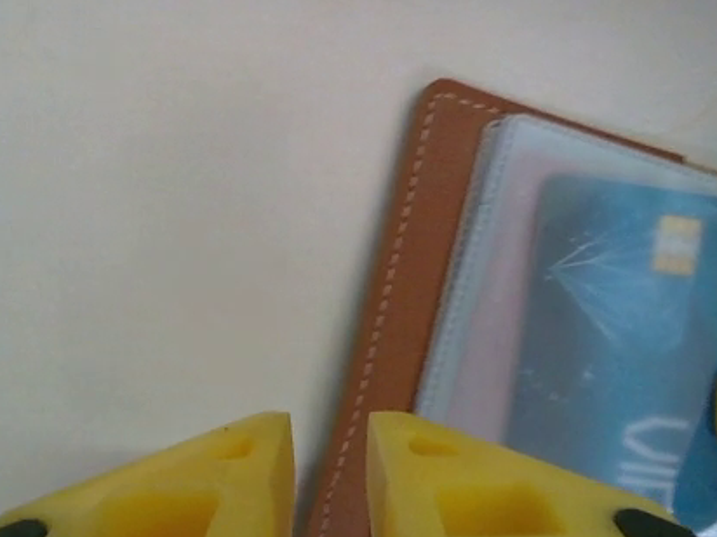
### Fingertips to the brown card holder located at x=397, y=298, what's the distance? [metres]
0.043

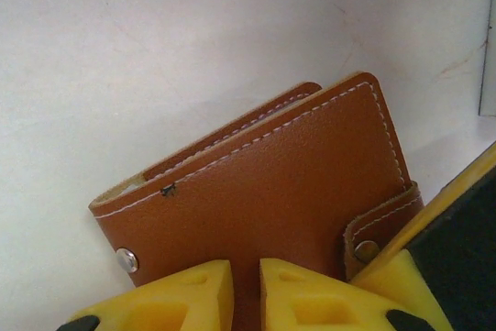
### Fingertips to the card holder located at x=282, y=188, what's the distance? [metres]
0.025

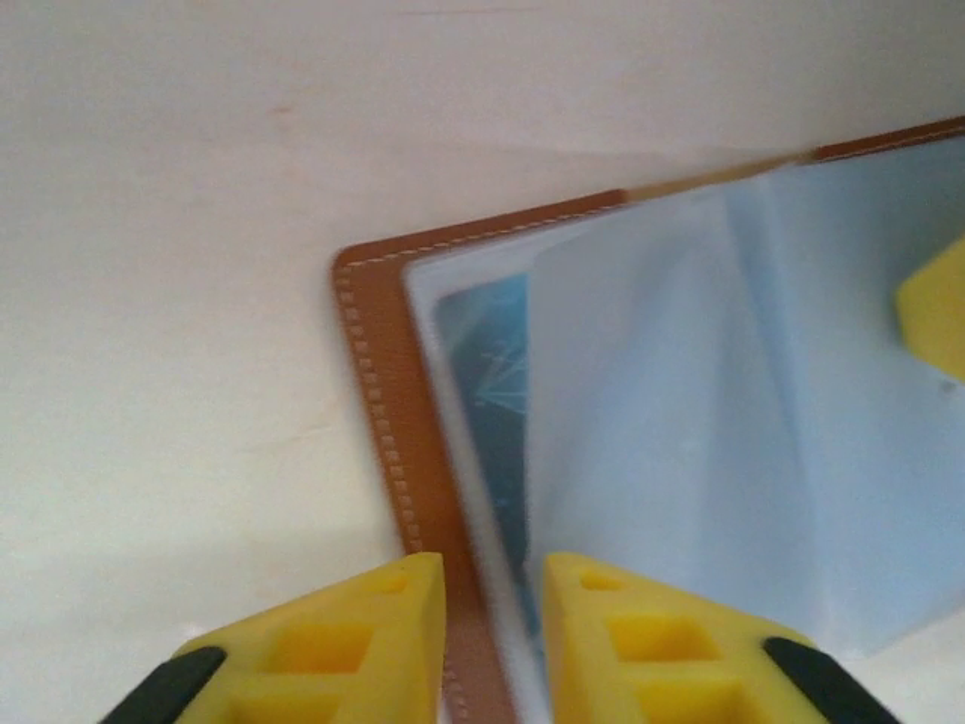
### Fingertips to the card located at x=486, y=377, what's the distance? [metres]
0.036

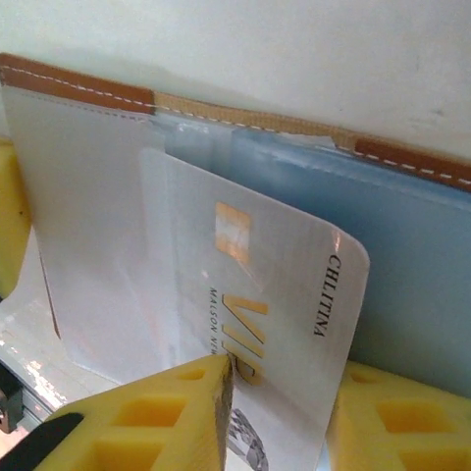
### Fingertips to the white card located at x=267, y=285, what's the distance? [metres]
0.029

